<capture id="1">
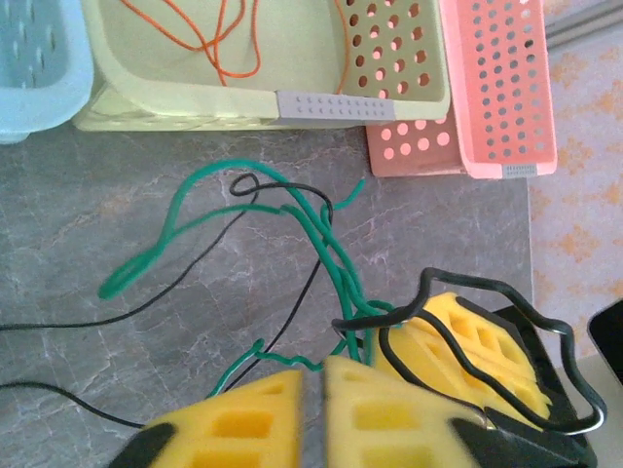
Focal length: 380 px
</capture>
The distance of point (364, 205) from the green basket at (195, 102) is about eight inches.
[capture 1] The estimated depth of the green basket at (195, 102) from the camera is five inches.
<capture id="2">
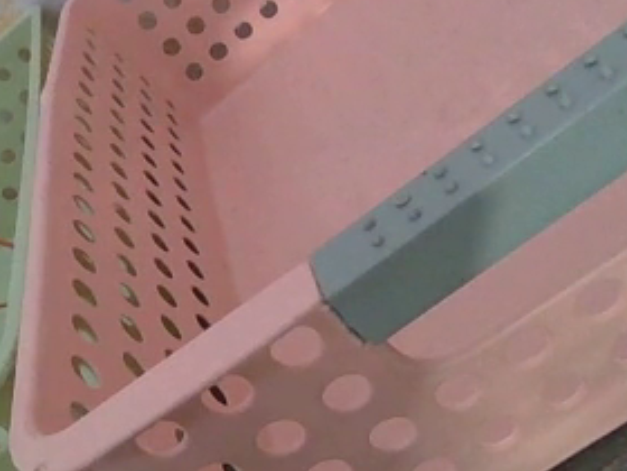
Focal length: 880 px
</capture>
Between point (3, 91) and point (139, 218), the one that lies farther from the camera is point (3, 91).
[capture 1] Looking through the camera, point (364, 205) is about twelve inches away.
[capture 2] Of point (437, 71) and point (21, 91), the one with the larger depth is point (21, 91).
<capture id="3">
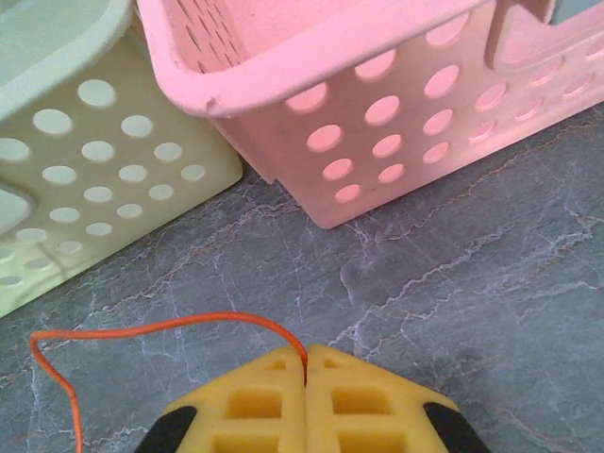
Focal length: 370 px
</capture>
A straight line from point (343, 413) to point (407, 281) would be two inches long.
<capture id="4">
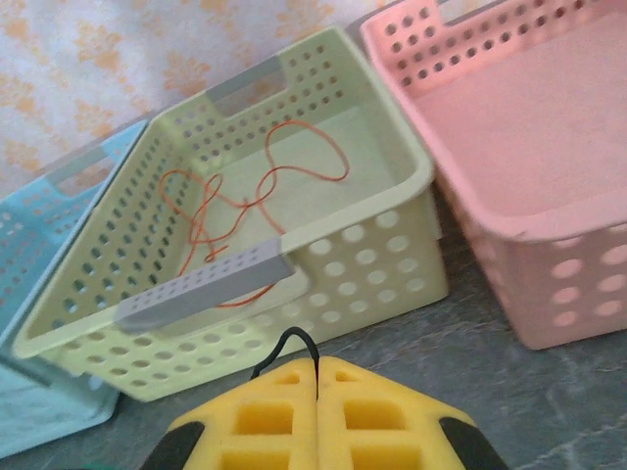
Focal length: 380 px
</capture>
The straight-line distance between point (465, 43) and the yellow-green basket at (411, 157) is nine inches.
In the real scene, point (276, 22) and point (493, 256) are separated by thirteen inches, point to point.
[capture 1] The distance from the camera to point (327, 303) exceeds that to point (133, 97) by six inches.
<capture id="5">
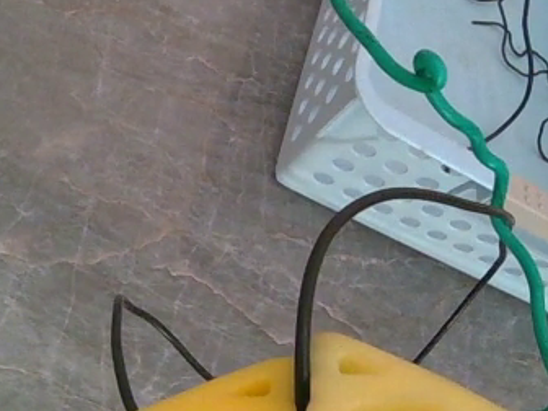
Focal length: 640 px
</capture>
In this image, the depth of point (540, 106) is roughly fifteen inches.
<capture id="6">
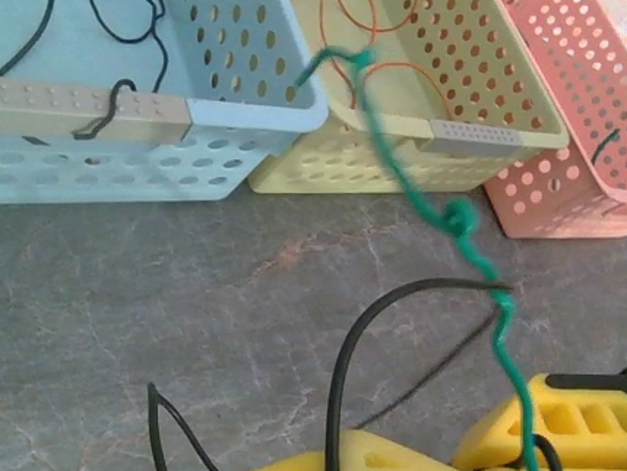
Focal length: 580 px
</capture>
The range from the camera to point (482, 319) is fourteen inches.
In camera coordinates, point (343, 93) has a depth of fifteen inches.
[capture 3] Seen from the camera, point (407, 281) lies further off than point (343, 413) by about two inches.
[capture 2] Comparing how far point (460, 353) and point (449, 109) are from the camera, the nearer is point (460, 353).
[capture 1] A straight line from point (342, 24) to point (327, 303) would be eight inches long.
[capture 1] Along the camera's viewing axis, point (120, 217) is seven inches out.
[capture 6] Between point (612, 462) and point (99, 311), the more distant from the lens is point (99, 311).
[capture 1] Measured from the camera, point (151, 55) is eight inches away.
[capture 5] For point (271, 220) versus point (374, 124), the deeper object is point (271, 220).
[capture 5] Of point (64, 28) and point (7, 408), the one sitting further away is point (64, 28).
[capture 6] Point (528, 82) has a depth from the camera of fifteen inches.
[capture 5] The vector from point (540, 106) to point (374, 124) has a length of eight inches.
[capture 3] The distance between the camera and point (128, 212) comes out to six inches.
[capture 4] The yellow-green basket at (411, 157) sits six inches from the camera.
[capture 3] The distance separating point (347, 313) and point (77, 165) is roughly four inches.
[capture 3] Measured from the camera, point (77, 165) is four inches away.
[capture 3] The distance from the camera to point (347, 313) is five inches.
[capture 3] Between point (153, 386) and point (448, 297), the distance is four inches.
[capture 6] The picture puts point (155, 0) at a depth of thirteen inches.
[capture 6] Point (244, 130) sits eight inches from the camera.
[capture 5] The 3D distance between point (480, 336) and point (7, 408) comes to eight inches.
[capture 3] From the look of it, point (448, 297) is five inches from the camera.
